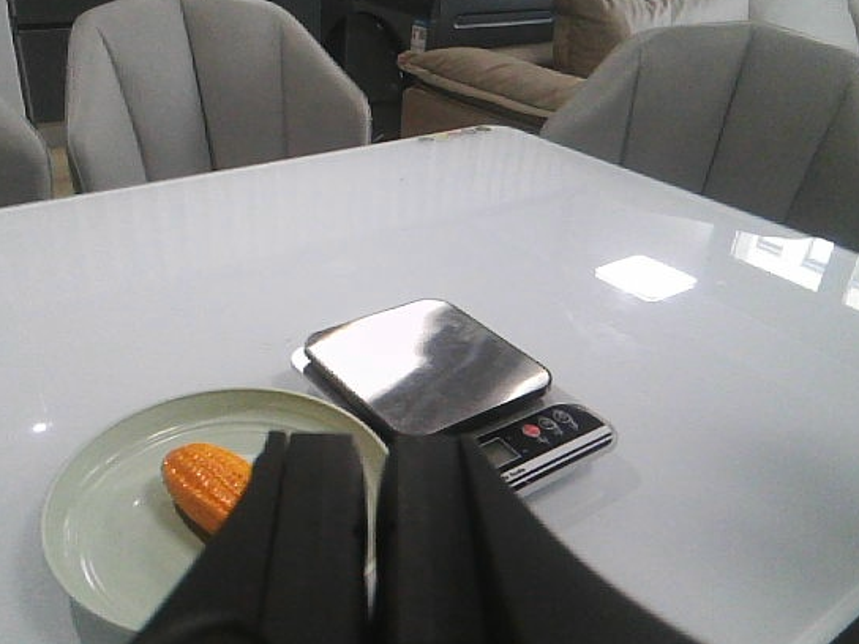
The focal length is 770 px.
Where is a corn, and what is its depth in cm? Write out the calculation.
Position in the image: (206, 477)
Endpoints: (181, 509), (222, 448)
Size in the image = √((222 − 181)² + (509 − 448)²) = 73 px
Actual size ≈ 3.9 cm
Depth = focal length × actual size ÷ size in the image = 770 × 3.9 ÷ 73 = 41.1 cm
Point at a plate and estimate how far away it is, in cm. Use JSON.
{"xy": [117, 543], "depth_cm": 42.4}
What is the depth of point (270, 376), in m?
0.590
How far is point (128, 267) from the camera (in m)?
0.741
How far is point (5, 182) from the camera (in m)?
1.029
